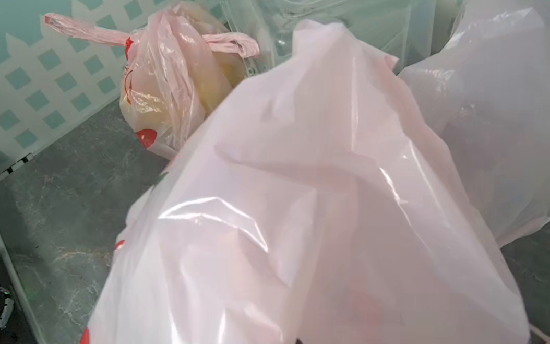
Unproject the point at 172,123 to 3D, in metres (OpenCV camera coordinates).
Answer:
(-0.141, -0.061, 0.482)

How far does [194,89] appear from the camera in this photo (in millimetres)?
472

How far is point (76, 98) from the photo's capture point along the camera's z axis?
0.725m

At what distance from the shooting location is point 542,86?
311mm

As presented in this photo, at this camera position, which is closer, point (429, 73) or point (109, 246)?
point (429, 73)

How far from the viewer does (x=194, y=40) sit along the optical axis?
0.485 meters

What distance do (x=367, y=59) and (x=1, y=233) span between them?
634mm

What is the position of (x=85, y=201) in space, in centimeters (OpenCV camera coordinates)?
(-30.7, 4.4, 56.5)

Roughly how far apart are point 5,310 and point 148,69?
1.143ft

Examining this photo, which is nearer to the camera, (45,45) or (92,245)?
(92,245)

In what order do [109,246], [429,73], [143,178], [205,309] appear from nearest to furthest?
[205,309] < [429,73] < [109,246] < [143,178]

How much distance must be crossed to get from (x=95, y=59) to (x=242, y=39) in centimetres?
41.5

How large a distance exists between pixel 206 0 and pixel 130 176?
46.0 cm

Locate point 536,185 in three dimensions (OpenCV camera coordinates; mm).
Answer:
(240, 12, 321)

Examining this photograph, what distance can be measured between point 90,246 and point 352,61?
1.634ft

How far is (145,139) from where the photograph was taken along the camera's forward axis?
510mm

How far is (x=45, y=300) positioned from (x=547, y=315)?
0.623 meters

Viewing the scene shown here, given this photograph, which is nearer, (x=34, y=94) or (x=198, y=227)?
(x=198, y=227)

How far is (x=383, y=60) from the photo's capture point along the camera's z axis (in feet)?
0.525

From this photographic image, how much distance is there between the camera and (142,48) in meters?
0.488

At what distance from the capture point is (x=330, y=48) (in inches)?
5.86

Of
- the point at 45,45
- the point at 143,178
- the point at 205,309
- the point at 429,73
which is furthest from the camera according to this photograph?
the point at 45,45

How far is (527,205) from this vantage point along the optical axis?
0.328m
